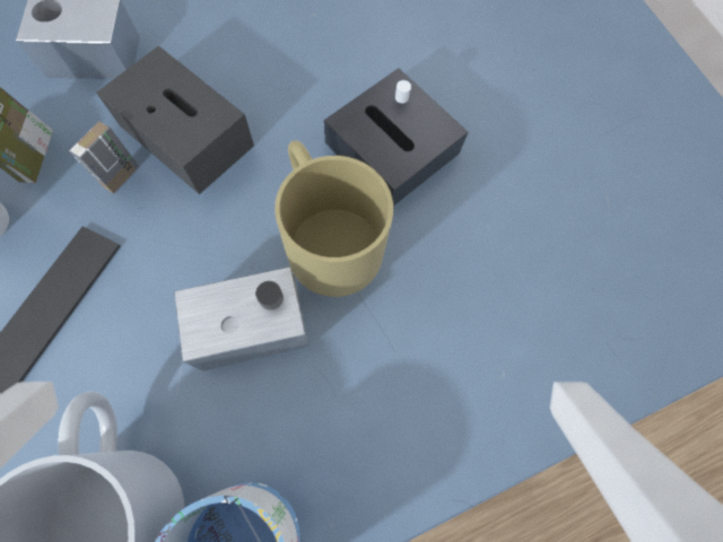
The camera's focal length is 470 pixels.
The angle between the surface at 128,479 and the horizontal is 90 degrees.
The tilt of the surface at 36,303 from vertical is 90 degrees.
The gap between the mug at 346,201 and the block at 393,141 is 2cm.
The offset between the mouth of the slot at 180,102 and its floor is 2cm.
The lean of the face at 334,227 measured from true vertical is 90 degrees.
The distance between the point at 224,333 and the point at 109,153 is 18cm.
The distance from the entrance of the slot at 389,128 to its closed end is 2cm.
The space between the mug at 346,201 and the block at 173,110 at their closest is 5cm.
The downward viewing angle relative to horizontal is 71 degrees.
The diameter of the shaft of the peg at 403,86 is 1cm.
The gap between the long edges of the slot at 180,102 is 1cm.
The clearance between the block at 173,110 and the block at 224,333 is 10cm.
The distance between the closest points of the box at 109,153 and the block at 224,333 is 12cm.
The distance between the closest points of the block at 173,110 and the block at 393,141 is 6cm.
